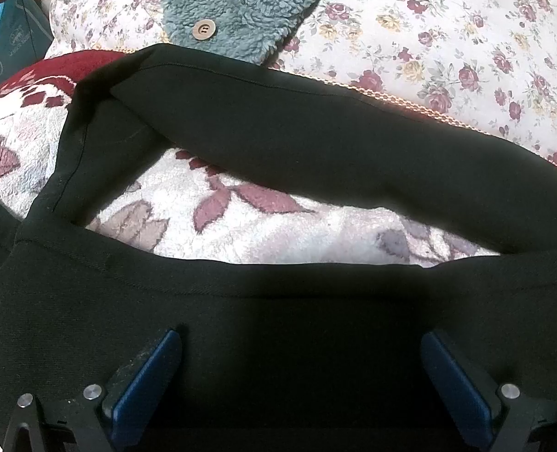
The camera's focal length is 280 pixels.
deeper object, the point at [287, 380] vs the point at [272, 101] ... The point at [272, 101].
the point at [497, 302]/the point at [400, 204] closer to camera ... The point at [497, 302].
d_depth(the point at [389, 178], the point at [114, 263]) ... 0.030 metres.
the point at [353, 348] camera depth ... 0.096 metres.
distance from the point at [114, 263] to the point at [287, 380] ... 0.101 metres.
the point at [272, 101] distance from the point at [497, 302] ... 0.181 metres.
